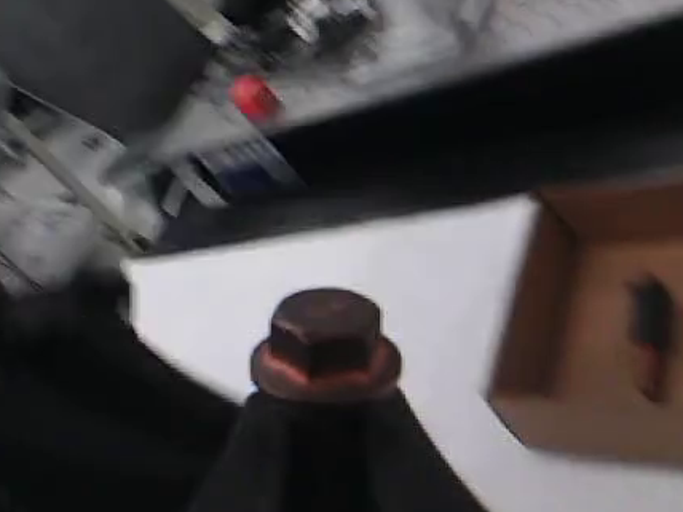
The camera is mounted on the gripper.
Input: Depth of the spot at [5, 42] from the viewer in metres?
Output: Approximately 1.46 m.
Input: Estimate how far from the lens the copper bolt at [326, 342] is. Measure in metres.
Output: Approximately 0.09 m.
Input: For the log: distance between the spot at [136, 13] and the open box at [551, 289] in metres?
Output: Approximately 1.37 m.
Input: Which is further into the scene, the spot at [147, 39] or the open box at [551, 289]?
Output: The spot at [147, 39].
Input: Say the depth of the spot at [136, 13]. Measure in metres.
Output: Approximately 1.64 m.
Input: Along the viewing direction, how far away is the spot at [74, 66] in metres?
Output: Approximately 1.53 m.
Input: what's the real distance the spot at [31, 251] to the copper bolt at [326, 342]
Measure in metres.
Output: Approximately 3.07 m.
